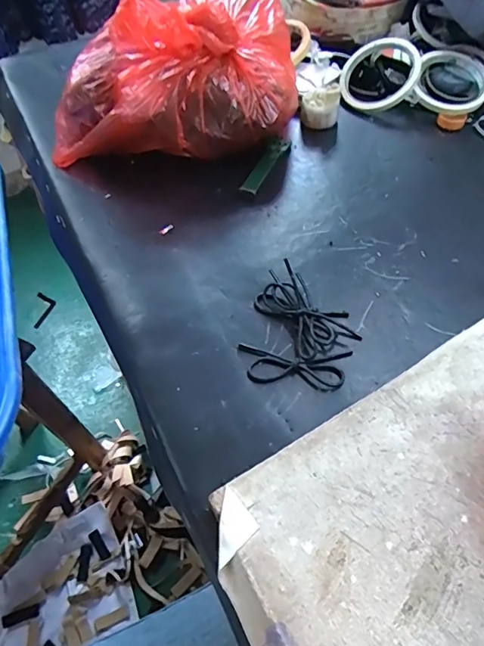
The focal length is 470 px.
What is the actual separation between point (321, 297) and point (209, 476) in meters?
0.173

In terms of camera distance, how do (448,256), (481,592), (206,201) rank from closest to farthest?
(481,592) < (448,256) < (206,201)

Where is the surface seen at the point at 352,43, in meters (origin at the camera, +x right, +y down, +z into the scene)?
(0.141, -0.359, 0.601)

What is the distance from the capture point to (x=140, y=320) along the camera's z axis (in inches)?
15.16

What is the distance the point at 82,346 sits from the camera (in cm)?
122.4

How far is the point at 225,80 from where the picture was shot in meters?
0.442

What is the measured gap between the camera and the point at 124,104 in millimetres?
429

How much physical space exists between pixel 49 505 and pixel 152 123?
2.470 feet

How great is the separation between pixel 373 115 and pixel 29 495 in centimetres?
96.9

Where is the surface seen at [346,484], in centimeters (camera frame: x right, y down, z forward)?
(6.3, 9.6, 27.9)

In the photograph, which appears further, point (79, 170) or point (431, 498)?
point (79, 170)

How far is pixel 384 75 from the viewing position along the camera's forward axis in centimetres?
57.1

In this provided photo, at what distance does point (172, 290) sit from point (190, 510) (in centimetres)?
18.3

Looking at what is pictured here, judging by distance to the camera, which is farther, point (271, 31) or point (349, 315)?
point (271, 31)

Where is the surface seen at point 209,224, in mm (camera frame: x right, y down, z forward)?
(-31, -95, 452)

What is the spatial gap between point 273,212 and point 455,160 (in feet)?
0.689

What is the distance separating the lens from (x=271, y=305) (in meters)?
0.386

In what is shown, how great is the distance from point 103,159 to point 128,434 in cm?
69.1

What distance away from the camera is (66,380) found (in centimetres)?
116.6

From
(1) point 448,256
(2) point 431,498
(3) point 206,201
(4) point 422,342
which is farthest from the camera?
(3) point 206,201

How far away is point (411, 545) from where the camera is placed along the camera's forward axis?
259mm

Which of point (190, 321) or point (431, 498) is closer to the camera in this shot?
point (431, 498)

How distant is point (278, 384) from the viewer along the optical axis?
0.347 m
